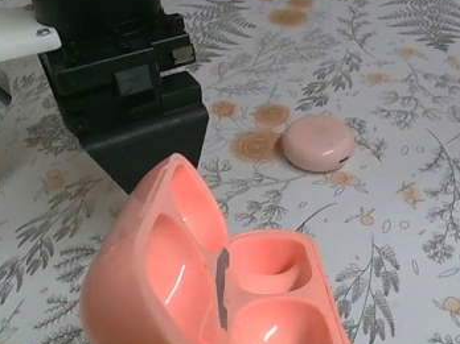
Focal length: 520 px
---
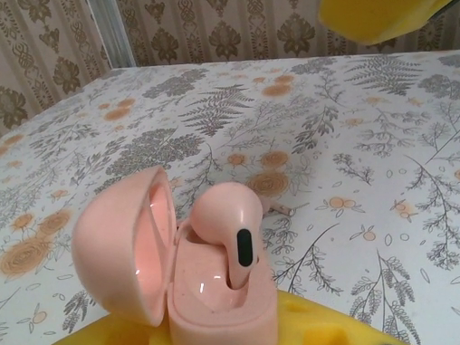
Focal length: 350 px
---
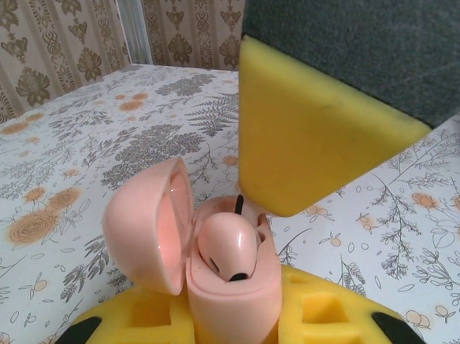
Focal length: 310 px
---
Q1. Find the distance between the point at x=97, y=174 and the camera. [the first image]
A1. Depth: 14.3 in.

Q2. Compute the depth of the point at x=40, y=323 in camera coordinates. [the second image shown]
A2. 9.2 in or so.

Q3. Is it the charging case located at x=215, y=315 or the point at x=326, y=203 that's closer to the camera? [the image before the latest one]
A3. the charging case located at x=215, y=315

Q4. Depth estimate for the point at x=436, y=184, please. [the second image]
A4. I'd estimate 11.2 in.

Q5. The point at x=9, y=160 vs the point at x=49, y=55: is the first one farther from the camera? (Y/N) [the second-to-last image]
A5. N

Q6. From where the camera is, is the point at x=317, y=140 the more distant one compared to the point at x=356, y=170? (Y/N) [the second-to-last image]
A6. Y

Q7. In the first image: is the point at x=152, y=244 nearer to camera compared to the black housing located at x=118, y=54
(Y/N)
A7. Y

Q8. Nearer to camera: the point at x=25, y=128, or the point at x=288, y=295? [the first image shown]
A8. Should be the point at x=288, y=295.

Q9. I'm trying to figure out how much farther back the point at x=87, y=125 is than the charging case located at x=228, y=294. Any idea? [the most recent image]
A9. Around 16.2 in deeper.

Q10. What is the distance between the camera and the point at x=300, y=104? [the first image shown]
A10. Depth: 16.3 in.

